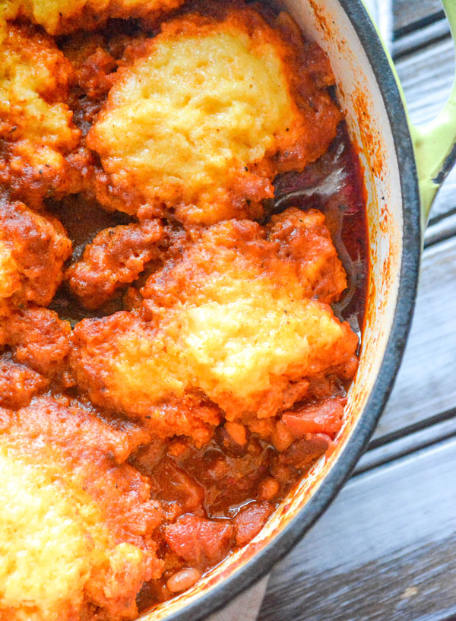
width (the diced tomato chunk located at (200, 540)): 2.2 cm.
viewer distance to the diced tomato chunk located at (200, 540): 32.3 cm.
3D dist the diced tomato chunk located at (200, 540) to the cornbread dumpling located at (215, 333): 7.0 cm.
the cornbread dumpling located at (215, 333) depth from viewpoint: 31.3 cm.
